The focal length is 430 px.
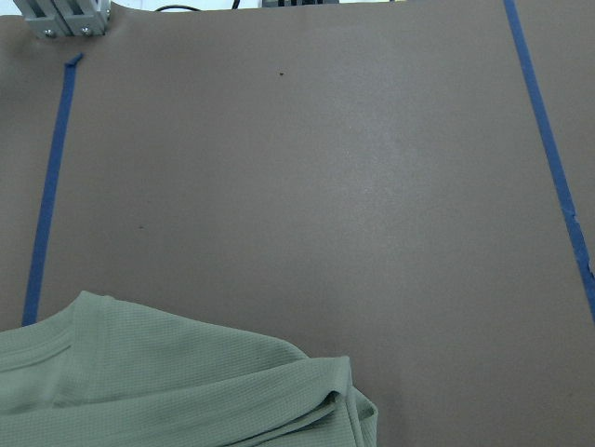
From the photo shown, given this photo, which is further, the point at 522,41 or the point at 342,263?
the point at 522,41

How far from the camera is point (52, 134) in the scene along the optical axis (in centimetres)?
35.5

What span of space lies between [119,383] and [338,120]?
10.03 inches

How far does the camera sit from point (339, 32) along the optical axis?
15.51 inches

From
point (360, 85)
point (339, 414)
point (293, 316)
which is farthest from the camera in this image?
point (360, 85)

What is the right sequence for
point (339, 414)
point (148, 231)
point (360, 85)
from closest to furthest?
point (339, 414)
point (148, 231)
point (360, 85)

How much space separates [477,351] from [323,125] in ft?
0.677

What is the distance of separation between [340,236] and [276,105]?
128 mm

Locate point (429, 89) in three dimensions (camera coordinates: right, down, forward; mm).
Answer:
(112, -114, 370)

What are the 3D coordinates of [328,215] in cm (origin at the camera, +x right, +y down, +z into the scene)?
(2.3, -0.5, 32.7)

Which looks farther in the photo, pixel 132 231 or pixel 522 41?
pixel 522 41

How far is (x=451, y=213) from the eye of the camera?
1.074ft

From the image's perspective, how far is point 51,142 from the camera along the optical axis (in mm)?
353

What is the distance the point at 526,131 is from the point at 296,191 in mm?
197

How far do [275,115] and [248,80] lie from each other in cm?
4.4

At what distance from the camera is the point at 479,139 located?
0.351m

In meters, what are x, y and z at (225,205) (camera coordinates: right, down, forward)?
(-0.056, -0.013, 0.330)

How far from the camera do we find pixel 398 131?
35.5cm

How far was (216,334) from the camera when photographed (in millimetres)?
293

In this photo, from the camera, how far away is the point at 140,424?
27.1 centimetres

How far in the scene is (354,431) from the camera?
271mm

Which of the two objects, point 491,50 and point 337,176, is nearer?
point 337,176

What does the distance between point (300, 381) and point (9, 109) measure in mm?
329
